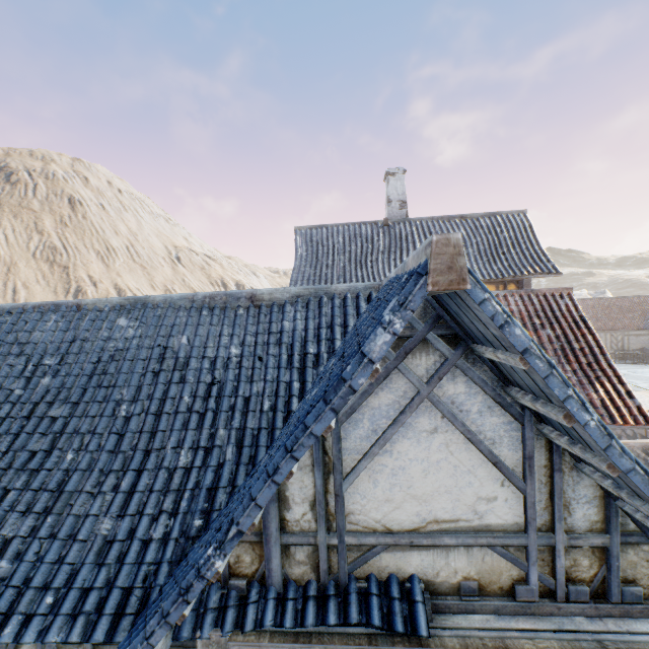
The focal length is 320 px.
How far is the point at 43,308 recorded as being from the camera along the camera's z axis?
536 centimetres

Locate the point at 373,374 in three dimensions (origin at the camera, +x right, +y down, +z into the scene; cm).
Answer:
(30, 31, 198)

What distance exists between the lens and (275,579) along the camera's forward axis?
2.91 metres

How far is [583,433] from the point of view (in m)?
2.01

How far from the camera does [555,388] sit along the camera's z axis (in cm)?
190

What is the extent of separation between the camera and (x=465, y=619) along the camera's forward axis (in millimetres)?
2732

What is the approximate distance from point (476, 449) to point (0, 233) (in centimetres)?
7479

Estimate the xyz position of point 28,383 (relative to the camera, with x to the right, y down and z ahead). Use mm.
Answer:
(-4213, 846, 4625)

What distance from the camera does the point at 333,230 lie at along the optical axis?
1466cm

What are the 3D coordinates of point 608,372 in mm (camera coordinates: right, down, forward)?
(6629, 1123, 7562)

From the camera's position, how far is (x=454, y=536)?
277 centimetres

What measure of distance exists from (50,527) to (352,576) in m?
3.18

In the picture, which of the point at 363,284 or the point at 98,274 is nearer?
the point at 363,284

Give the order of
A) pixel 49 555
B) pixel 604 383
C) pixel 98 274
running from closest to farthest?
1. pixel 49 555
2. pixel 604 383
3. pixel 98 274

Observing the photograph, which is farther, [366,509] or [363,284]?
[363,284]

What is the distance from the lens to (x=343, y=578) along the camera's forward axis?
9.38 feet

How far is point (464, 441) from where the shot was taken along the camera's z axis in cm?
276

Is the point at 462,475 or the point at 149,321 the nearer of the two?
the point at 462,475

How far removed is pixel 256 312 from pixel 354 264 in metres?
8.96

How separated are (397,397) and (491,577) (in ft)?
5.76

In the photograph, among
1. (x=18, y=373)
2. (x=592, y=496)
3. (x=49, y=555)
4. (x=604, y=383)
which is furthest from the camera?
(x=604, y=383)

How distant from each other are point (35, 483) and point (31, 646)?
161 centimetres

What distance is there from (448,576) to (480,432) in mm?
1303
